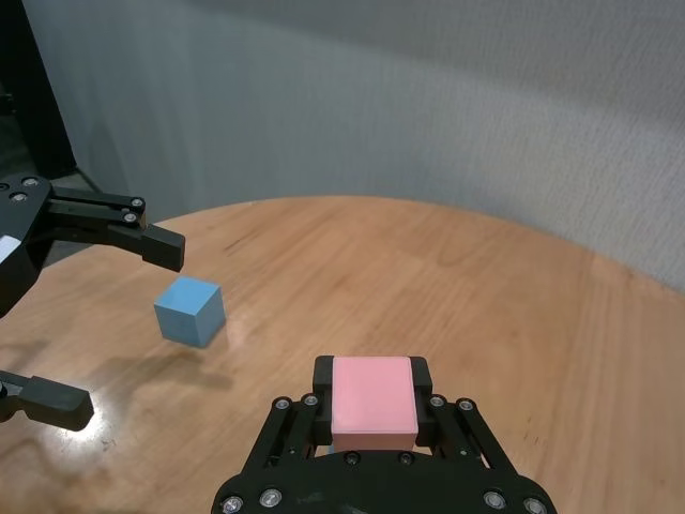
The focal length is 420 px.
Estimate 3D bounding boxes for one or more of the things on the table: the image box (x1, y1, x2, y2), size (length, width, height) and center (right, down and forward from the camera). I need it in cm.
1. blue cube: [154, 276, 226, 348]; [3.1, 2.9, 3.2]; [-9.6, 3.8, 27.2] cm

